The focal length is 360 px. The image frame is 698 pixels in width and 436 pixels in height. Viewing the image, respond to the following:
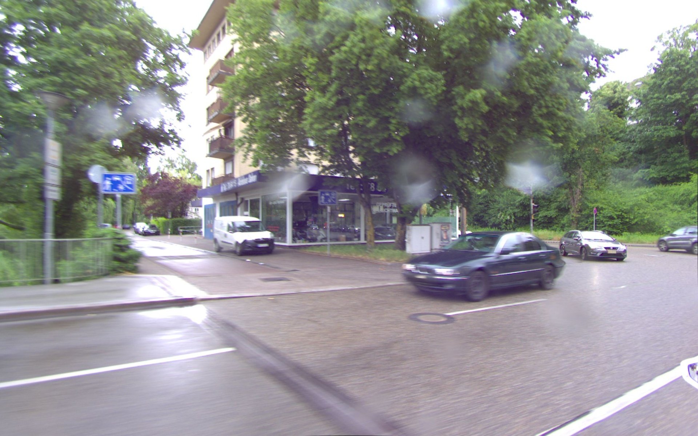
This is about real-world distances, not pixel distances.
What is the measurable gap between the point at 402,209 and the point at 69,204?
17363 millimetres

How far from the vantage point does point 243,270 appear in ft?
34.8

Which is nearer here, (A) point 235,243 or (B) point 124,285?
(B) point 124,285

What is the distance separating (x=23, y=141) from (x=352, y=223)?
2194 cm

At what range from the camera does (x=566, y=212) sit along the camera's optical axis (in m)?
40.1

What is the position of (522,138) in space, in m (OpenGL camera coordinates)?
(5.52, 2.54, -11.54)

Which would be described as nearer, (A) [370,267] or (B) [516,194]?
(A) [370,267]

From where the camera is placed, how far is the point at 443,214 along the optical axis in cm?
5740

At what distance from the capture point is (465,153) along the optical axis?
1517 cm

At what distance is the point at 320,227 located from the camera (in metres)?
21.8

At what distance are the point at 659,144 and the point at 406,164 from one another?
42160 mm

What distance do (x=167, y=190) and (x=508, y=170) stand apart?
153ft

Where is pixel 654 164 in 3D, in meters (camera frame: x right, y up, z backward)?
(34.68, 6.20, -40.93)

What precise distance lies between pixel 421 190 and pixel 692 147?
48932 millimetres

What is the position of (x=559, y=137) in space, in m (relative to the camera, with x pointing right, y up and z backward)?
(7.25, 2.79, -12.48)

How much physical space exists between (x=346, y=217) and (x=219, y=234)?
1997 centimetres

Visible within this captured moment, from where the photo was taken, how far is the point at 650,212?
34368 millimetres

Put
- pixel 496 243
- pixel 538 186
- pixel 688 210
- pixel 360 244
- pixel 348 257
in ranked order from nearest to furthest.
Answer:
pixel 496 243, pixel 348 257, pixel 360 244, pixel 688 210, pixel 538 186

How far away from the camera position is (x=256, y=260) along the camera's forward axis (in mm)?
13888

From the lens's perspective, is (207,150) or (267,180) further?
(207,150)

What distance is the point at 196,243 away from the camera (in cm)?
2273

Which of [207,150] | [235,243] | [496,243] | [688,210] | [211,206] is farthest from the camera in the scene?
[688,210]

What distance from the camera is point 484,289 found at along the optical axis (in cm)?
769
